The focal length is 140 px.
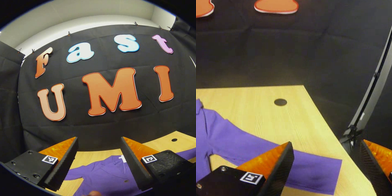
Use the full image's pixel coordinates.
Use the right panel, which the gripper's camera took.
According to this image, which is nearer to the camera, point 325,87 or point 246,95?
point 246,95

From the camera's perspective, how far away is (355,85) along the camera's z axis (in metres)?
0.65

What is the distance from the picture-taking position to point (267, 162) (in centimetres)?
10.4

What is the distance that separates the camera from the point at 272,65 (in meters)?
0.56

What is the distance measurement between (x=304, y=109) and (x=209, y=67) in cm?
46.8

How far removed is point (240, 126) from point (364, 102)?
2.133 feet

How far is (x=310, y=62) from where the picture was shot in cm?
57.4

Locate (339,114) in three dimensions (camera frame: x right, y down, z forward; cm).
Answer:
(27.4, 12.1, 78.5)

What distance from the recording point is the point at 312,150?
0.35 metres

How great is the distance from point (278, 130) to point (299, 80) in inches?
12.87

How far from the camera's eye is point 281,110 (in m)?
0.51

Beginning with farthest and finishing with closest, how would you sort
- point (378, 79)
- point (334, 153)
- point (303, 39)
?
1. point (378, 79)
2. point (303, 39)
3. point (334, 153)

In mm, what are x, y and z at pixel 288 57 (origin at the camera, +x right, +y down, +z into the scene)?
(-27, -193, 541)

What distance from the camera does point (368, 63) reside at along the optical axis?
1.907 ft

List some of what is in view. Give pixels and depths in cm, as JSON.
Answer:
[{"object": "table", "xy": [304, 123], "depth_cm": 45.6}]

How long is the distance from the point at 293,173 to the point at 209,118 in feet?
1.11

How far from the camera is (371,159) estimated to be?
88 millimetres

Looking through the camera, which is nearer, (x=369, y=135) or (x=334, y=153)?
(x=334, y=153)
